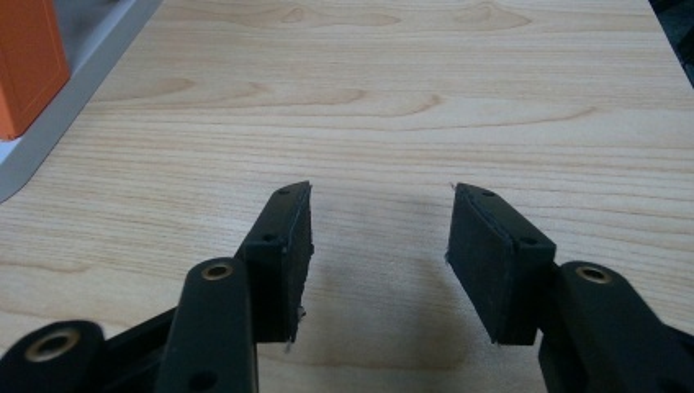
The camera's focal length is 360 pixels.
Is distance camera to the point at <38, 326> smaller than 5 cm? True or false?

False.

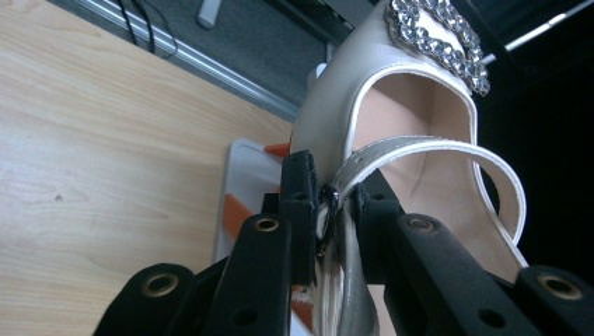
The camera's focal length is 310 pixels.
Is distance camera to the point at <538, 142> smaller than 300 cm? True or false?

True.

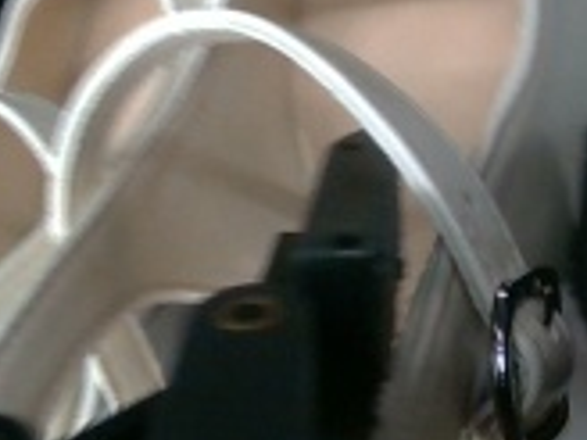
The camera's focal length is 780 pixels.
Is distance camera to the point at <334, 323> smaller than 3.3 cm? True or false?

False.

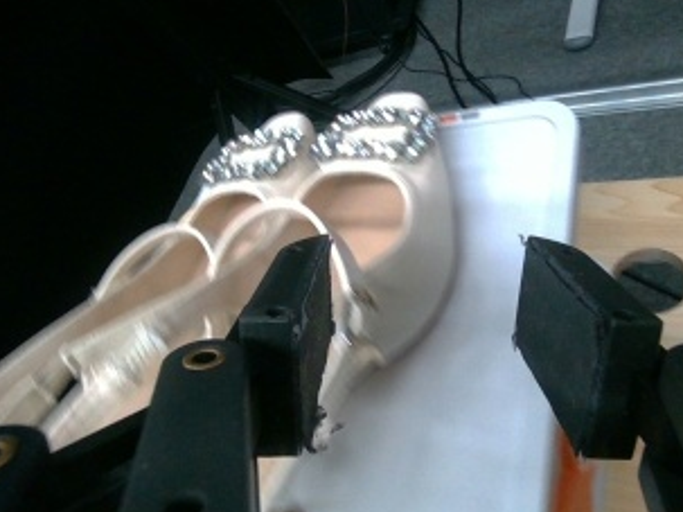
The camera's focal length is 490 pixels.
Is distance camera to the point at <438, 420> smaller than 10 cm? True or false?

False.

